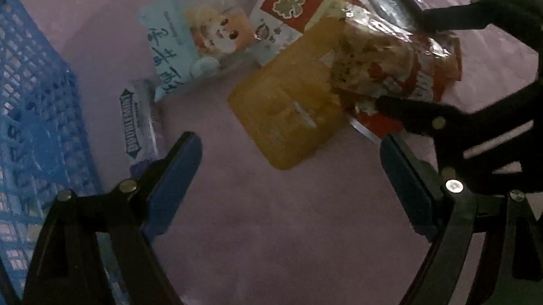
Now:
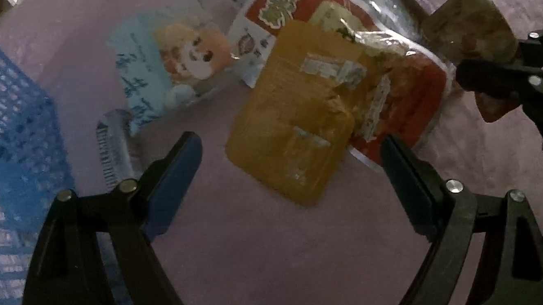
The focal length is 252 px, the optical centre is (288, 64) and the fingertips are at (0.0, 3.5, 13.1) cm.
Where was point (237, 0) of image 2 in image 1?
out of view
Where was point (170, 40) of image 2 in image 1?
[200, 19]
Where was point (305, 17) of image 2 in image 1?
[312, 10]
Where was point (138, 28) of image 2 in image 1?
[171, 7]
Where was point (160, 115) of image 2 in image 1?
[186, 82]
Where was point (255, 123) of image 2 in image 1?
[261, 102]
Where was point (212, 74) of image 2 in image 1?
[235, 50]
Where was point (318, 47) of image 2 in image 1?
[322, 37]
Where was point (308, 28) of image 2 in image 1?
[314, 19]
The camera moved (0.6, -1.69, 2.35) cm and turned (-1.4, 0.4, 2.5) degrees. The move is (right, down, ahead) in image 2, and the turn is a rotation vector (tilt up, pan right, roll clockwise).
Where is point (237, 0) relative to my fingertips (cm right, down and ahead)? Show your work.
Same point in image 1: out of view, so can't triangulate
Depth by eye ≈ 15.1 cm
Right of the camera ≈ -3.2 cm
Down from the camera ≈ -4.0 cm
From the fingertips = (right, down, depth) − fingertips = (-3.2, -4.0, 15.1) − (0.0, 3.5, 13.1) = (-3.2, -7.5, 2.0) cm
Between the fingers? no
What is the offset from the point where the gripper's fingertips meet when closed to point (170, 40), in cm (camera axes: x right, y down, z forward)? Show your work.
Same point in image 1: (200, 19)
Lens distortion: too large to triangulate
Depth by eye ≈ 13.1 cm
Right of the camera ≈ -6.7 cm
Down from the camera ≈ -1.4 cm
From the fingertips = (right, down, depth) − fingertips = (-6.7, -1.4, 13.1) − (0.0, 3.5, 13.1) = (-6.7, -4.9, 0.0) cm
Between the fingers? no
